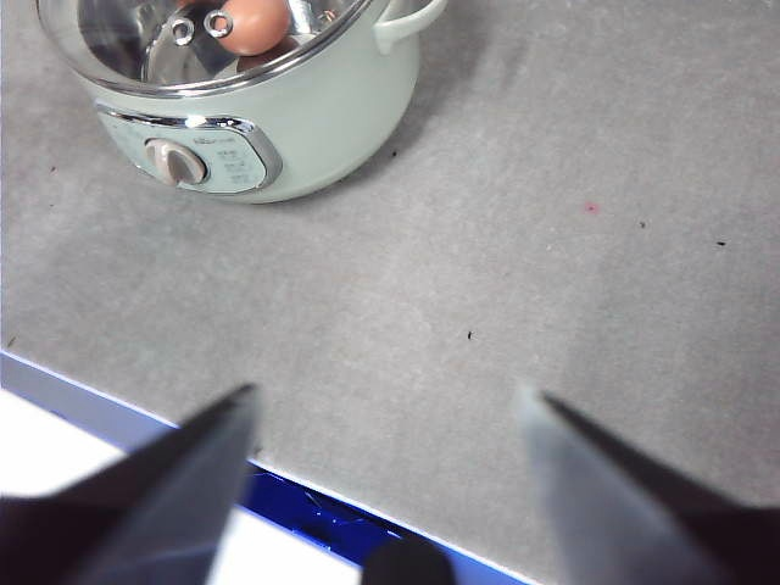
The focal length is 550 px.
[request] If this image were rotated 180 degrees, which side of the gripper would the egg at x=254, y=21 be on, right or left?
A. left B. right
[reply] B.
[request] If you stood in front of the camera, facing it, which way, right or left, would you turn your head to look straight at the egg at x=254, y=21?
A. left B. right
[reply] B.
